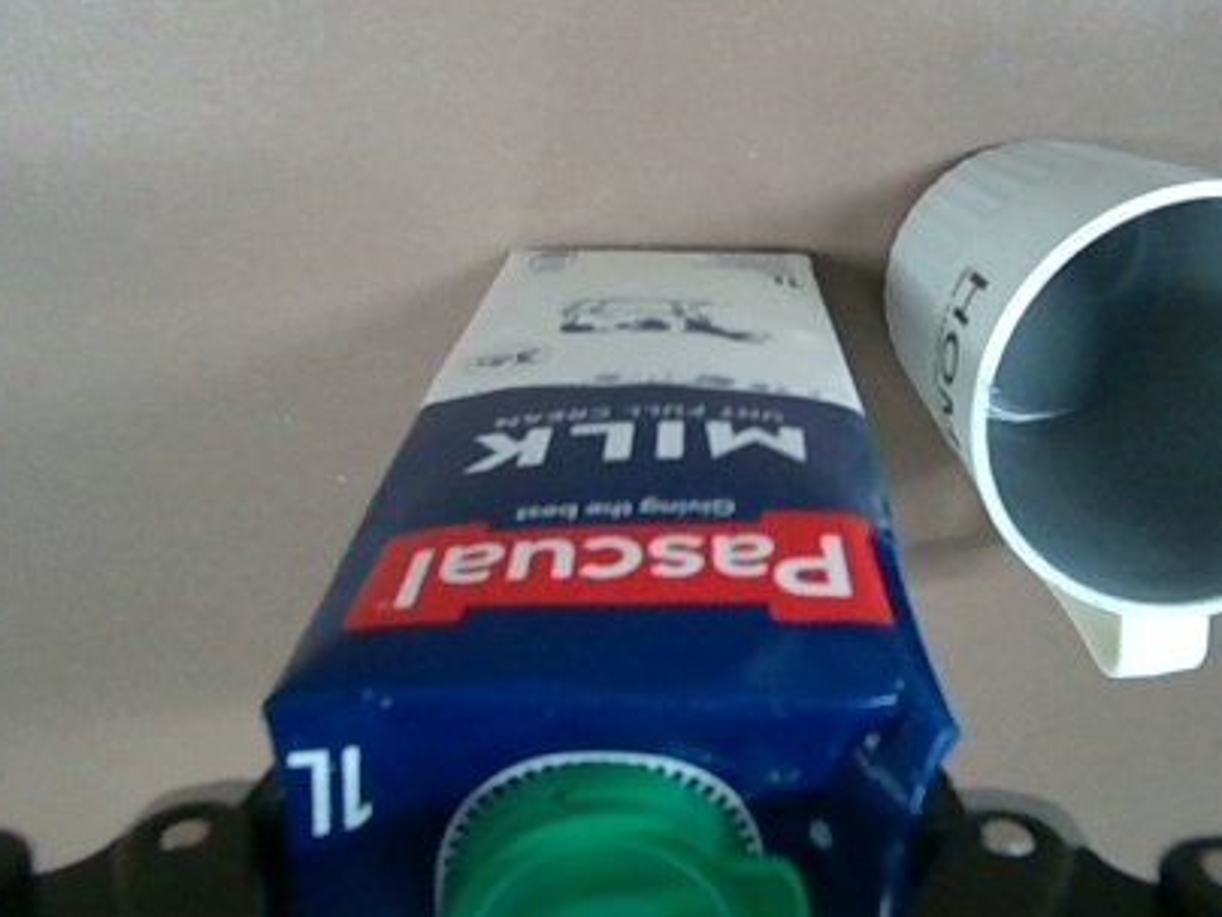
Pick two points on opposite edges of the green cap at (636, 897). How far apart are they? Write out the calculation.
Real size ≈ 3.3 cm
Edges: (440, 897), (806, 897)
Size in the image = 806 - 440 = 366 px
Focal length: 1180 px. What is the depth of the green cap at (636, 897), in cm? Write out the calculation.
Distance from the camera = focal length × real size / size in the image = 1180 × 3.3 / 366 = 10.6 cm
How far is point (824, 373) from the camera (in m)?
0.204
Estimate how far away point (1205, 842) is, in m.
0.110
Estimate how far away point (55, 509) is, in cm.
30.8
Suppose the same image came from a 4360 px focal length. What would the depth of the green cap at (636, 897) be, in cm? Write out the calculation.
Distance from the camera = focal length × real size / size in the image = 4360 × 3.3 / 366 = 39.3 cm
